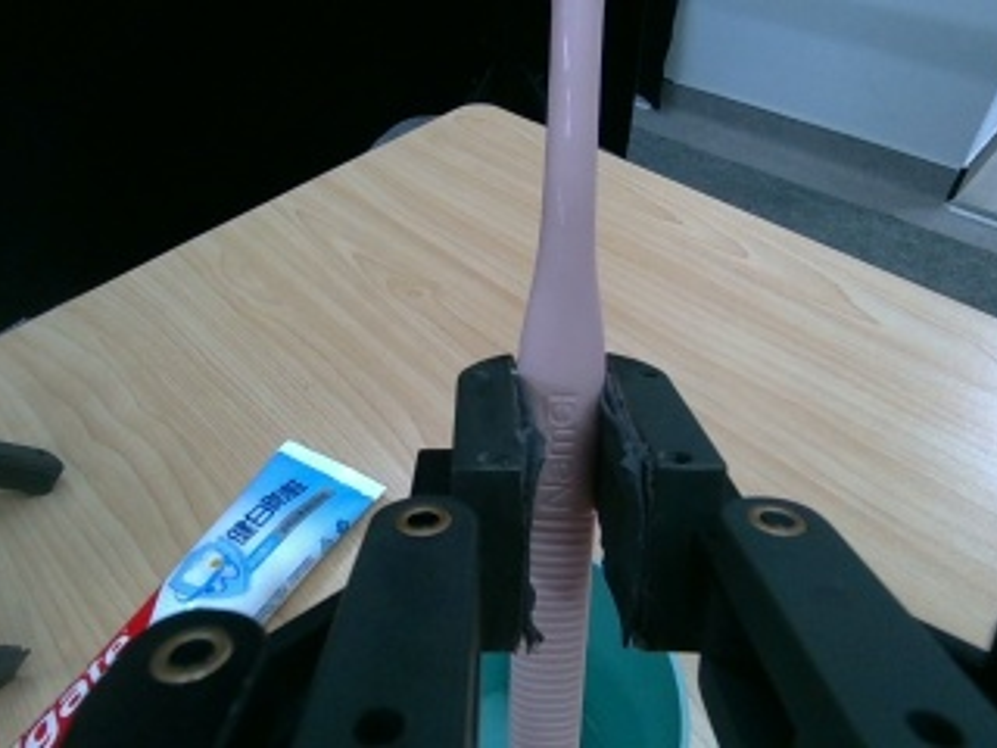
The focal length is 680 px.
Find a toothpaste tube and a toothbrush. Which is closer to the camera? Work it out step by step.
Toothpaste tube: at (306, 497), depth ≈ 30.3 cm
Toothbrush: at (559, 350), depth ≈ 9.0 cm
Compare the depths: 9.0 < 30.3
Closer to the camera: toothbrush
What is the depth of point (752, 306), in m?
0.39
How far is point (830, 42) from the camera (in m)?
1.40
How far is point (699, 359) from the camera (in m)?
0.36
